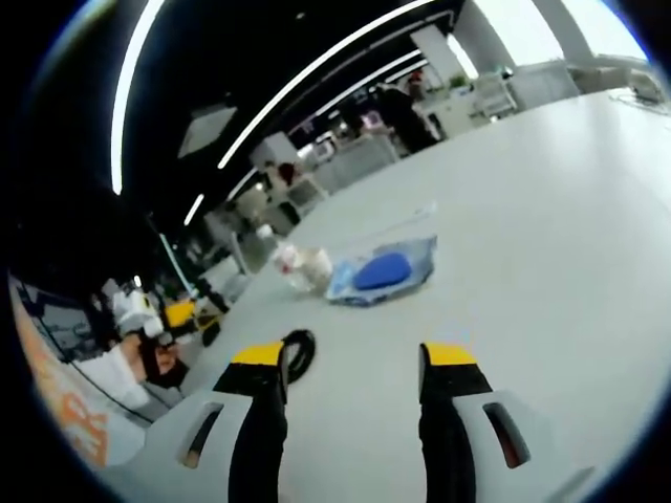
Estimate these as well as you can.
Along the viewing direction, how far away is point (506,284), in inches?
8.5in.
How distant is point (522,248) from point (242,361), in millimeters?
323mm.
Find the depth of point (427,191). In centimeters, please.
55.2cm.
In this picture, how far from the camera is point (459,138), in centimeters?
76.8cm.
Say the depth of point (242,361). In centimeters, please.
8.0cm.
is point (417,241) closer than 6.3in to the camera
No.
